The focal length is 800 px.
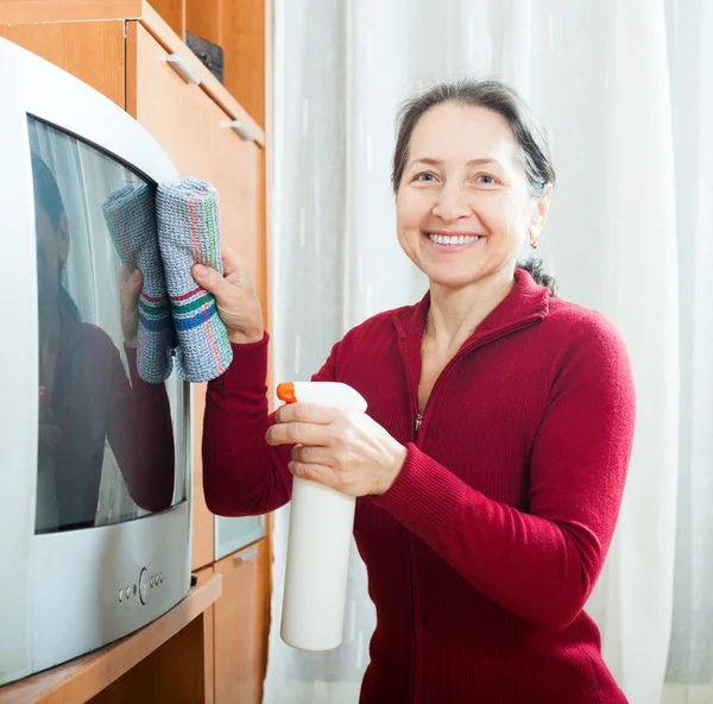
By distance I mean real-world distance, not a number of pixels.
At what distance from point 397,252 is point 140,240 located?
4.35ft

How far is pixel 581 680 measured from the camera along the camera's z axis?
0.92 m

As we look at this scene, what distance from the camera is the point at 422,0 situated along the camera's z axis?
2.05 meters

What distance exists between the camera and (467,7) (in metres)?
2.01

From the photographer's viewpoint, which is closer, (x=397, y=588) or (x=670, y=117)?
(x=397, y=588)

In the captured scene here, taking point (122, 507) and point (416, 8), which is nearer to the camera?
point (122, 507)

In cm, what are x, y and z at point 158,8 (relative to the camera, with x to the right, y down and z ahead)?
(-44, -77, 178)

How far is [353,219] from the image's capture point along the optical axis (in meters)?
2.04

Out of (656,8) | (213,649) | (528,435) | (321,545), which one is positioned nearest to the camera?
(321,545)

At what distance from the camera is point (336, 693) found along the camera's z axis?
203 centimetres

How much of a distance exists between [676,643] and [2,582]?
5.96 feet

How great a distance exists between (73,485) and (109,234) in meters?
0.24

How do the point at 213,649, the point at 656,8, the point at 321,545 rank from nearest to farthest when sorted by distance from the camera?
the point at 321,545 → the point at 213,649 → the point at 656,8

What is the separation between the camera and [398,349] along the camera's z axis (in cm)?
112

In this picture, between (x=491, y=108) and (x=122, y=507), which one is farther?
(x=491, y=108)

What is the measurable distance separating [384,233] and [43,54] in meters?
1.06

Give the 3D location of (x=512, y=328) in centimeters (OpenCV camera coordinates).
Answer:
(20, -3, 100)

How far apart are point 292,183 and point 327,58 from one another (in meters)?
0.34

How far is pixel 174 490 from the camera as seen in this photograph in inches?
36.0

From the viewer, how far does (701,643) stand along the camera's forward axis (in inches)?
76.7

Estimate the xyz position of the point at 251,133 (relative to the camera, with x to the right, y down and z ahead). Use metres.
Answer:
(-0.24, -0.50, 1.81)

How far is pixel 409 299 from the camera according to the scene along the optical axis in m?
2.08

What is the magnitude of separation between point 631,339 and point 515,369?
3.45 ft
